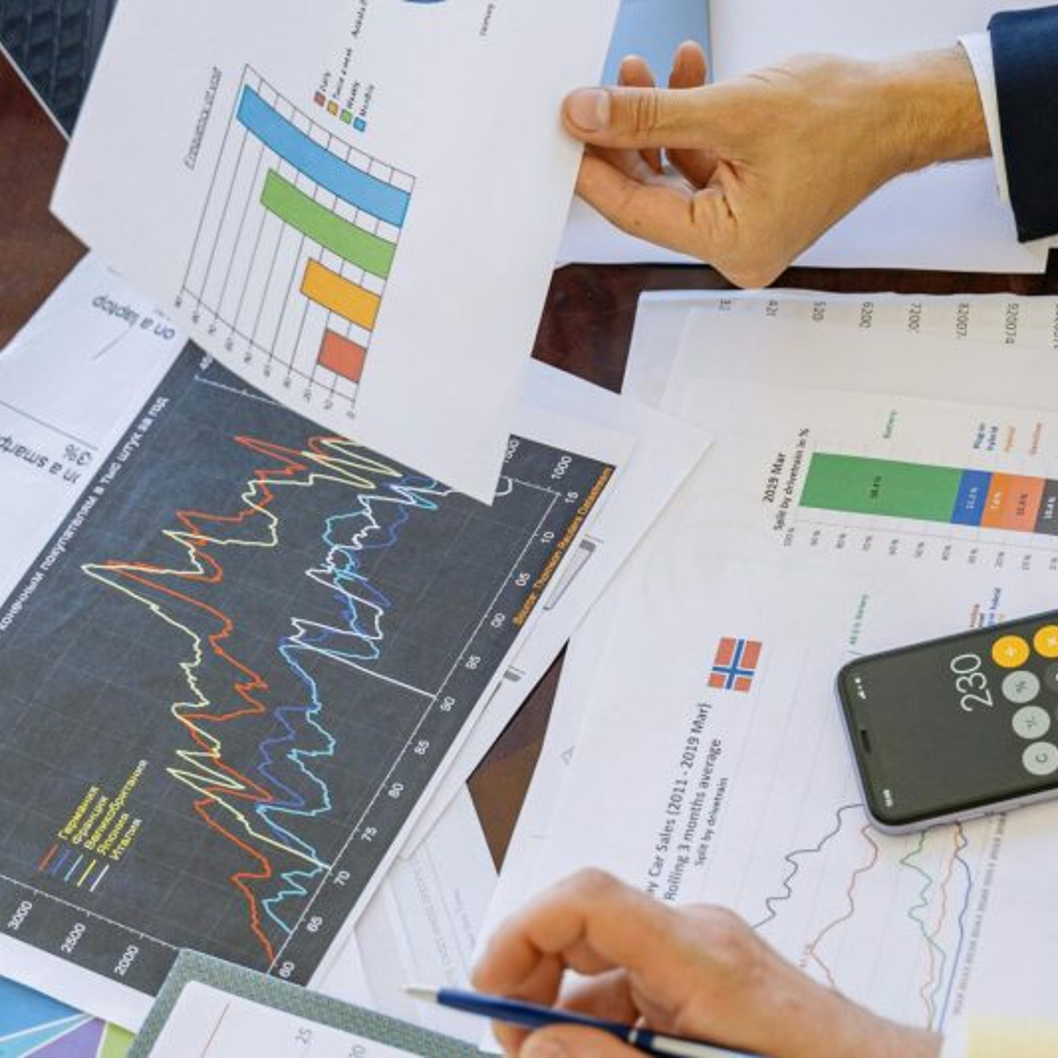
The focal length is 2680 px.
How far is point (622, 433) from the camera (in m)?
0.998
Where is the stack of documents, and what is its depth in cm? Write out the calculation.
Location: (846, 592)
Edge pixels: (775, 943), (959, 300)
Apparent size = √((959 − 775)² + (943 − 300)²) = 669 px
Actual size ≈ 23.7 cm
Distance = focal length × actual size / apparent size = 2680 × 23.7 / 669 = 94.9 cm
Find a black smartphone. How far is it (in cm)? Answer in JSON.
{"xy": [1045, 707], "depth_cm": 90.7}
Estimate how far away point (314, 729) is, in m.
0.953
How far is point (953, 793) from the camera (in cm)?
89.6
